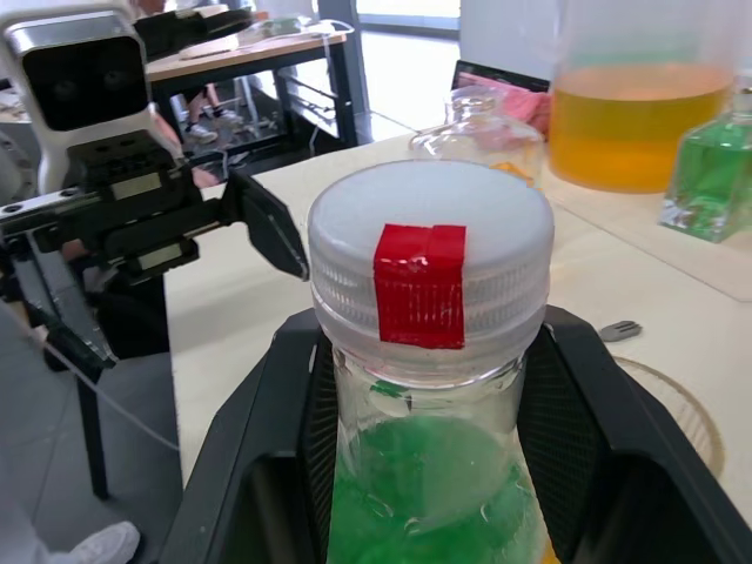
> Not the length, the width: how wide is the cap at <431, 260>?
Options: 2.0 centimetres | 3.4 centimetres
3.4 centimetres
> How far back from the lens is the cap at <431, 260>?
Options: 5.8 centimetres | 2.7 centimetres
5.8 centimetres
